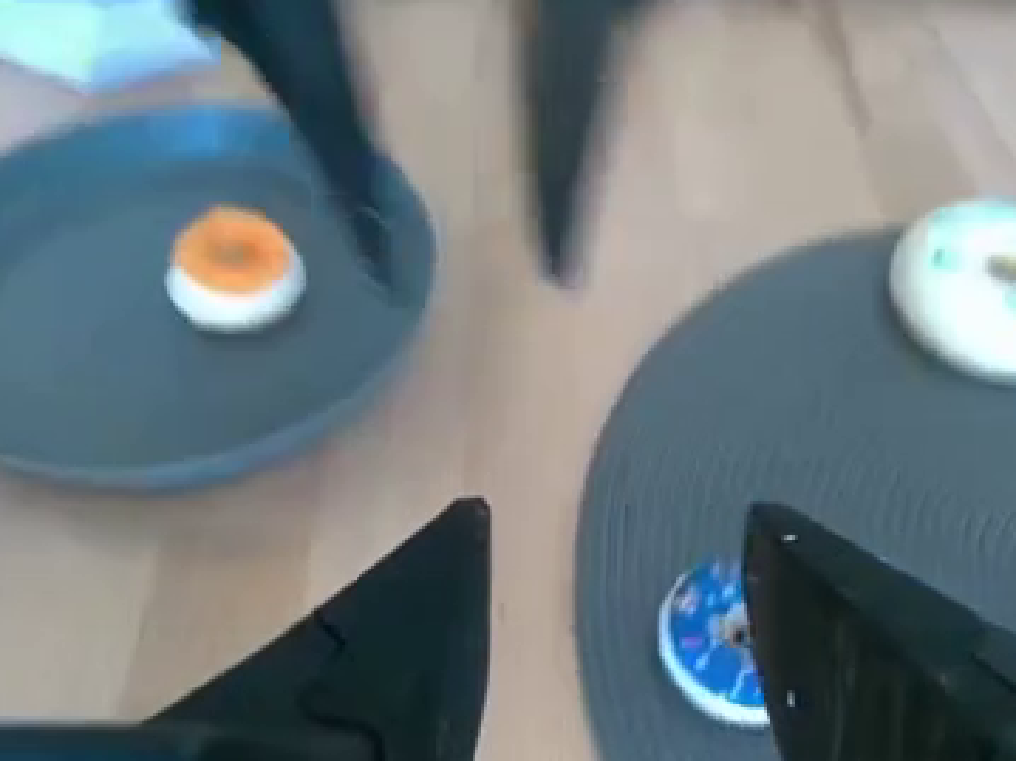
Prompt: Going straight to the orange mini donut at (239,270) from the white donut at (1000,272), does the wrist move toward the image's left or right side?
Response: Left

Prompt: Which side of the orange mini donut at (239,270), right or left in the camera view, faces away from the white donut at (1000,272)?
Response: Left

